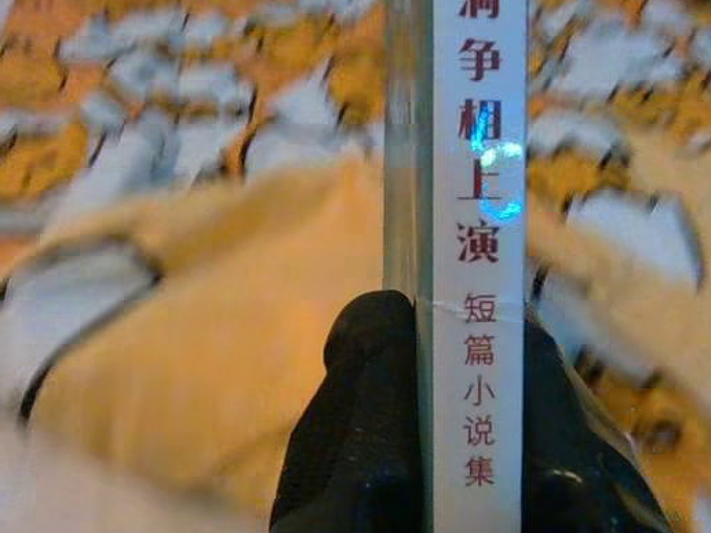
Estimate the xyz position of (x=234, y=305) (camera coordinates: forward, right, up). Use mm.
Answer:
(271, -58, -19)

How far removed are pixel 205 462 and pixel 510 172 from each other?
0.21m

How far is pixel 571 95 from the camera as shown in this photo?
20.95 inches

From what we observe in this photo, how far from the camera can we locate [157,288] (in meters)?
0.30

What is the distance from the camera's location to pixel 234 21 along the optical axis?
0.74 metres

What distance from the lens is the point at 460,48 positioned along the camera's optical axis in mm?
61

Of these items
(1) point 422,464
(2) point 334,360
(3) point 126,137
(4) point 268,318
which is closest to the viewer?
(1) point 422,464

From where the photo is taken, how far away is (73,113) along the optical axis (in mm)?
541

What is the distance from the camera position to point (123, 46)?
2.238 feet

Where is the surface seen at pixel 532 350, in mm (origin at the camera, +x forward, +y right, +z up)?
(72, 23, -11)

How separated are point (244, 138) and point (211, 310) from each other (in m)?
0.25

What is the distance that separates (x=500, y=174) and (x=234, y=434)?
0.19 metres

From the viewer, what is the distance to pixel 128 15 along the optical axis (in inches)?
30.35

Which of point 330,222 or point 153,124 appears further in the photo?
point 153,124

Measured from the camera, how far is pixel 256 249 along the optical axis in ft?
1.05

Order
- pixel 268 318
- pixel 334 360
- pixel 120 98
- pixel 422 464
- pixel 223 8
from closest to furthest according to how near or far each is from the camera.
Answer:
pixel 422 464 → pixel 334 360 → pixel 268 318 → pixel 120 98 → pixel 223 8

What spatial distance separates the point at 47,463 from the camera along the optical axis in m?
0.28

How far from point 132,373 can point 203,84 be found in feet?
1.34

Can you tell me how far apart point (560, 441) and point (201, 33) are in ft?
2.44

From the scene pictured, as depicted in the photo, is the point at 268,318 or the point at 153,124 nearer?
the point at 268,318

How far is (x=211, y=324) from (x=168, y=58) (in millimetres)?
483

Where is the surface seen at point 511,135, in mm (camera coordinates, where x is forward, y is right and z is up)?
(60, 17, 14)

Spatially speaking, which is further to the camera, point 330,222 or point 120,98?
point 120,98
